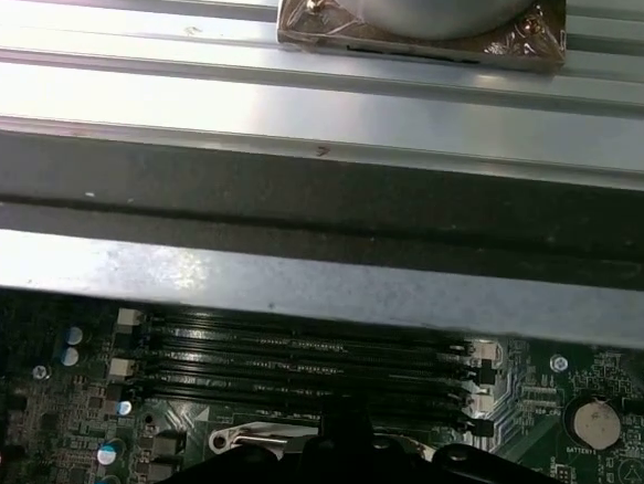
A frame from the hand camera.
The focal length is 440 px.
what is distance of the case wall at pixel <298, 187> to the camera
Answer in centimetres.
Around 5.1 cm.
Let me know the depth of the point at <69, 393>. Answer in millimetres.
Around 188 mm.
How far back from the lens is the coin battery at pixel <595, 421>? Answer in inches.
Around 7.3 in.
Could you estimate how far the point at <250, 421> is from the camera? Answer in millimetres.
Around 187 mm.
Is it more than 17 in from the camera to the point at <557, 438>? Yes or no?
No.
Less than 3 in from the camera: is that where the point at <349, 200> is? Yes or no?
Yes.
